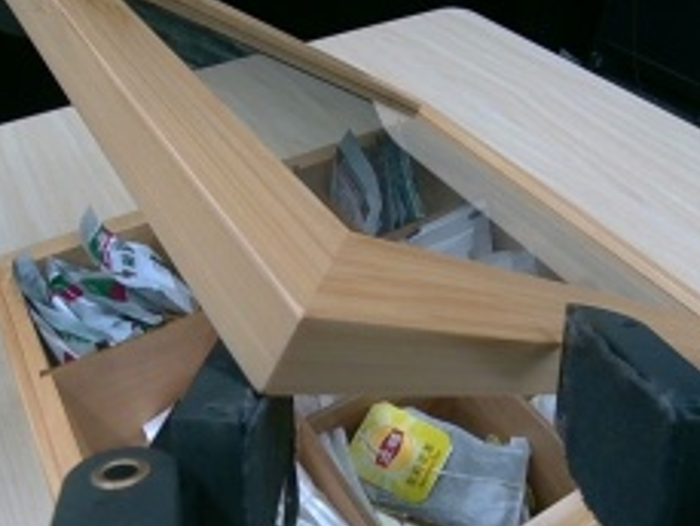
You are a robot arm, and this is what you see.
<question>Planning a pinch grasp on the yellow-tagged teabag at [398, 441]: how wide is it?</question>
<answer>31 mm</answer>
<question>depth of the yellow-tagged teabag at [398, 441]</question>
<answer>233 mm</answer>
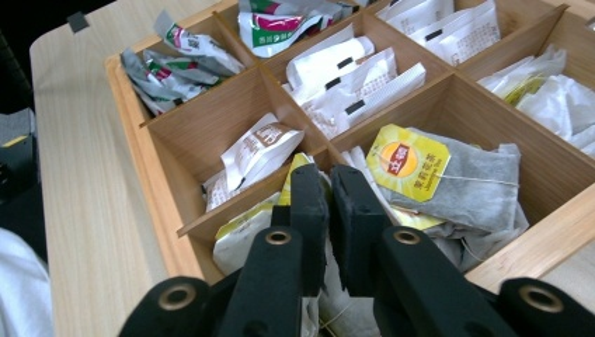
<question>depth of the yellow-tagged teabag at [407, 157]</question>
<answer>134 mm</answer>
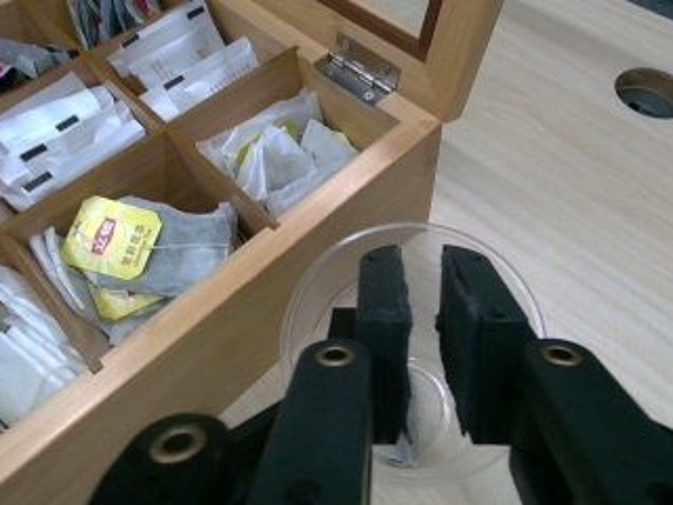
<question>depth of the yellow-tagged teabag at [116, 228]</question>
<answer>174 mm</answer>
